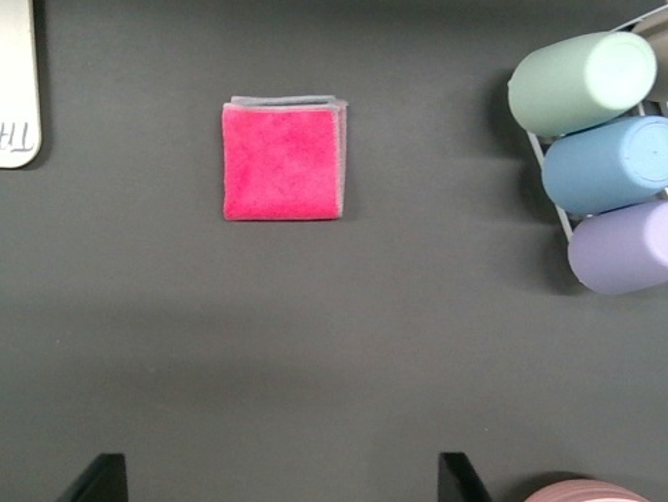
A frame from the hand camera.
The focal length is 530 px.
<question>How far does the camera sit from the spot at (x=501, y=234)? Round it. Reply in plain English.</question>
<answer>Looks like 56 cm.</answer>
<question>Now find how far the spot at (x=440, y=81) is from the spot at (x=322, y=396). Round it. Reply in plain English.</question>
<answer>Somewhere around 35 cm.</answer>
<question>Does the spot at (x=322, y=396) lie farther from the camera than the spot at (x=520, y=96)? Answer yes or no.</question>
<answer>Yes.</answer>
<question>Checking: how far is the spot at (x=501, y=234) from the spot at (x=320, y=33)? Round it. Reply in plain English.</question>
<answer>Straight line: 27 cm.</answer>
